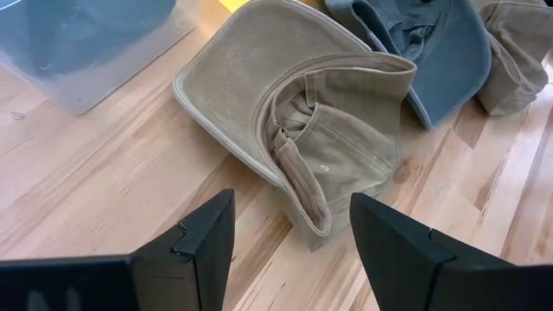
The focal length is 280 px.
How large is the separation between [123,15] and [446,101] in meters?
0.363

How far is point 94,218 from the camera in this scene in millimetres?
216

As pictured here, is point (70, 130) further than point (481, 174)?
No

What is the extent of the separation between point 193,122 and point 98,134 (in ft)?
0.254

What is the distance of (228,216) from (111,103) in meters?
0.209

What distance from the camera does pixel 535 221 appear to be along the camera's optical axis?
365mm

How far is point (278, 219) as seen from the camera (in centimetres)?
26.1

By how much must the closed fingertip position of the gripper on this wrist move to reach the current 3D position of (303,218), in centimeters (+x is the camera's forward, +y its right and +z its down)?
(10.8, 1.0, 2.8)

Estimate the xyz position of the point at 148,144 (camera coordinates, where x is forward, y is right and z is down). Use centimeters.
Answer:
(24.1, -11.3, -1.2)

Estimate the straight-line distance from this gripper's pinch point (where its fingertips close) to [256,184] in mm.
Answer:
156

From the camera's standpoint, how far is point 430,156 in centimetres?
33.6

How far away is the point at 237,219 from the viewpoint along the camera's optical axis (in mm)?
249

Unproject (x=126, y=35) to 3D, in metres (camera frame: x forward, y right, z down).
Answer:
(0.253, -0.139, -0.112)

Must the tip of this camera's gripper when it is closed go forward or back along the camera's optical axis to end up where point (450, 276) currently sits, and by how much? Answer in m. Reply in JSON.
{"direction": "back", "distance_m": 0.053}

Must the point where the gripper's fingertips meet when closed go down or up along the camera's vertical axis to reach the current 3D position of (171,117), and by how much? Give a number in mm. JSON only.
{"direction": "up", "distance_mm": 57}

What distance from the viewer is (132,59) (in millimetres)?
253

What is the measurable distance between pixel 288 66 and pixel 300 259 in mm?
186

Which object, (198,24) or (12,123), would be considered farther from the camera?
(198,24)

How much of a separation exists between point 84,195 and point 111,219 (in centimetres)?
2.8

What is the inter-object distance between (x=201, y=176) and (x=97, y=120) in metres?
0.098

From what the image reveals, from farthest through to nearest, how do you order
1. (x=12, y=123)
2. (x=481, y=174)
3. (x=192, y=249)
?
1. (x=481, y=174)
2. (x=12, y=123)
3. (x=192, y=249)

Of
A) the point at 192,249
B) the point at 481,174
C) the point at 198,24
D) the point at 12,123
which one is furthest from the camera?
the point at 481,174

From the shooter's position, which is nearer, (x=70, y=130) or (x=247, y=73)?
(x=70, y=130)

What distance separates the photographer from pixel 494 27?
1.367 feet

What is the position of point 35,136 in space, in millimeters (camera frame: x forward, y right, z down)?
(217, -190, -17)

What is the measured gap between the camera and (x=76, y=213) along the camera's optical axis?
0.213 metres

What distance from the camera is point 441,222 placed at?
0.318 meters
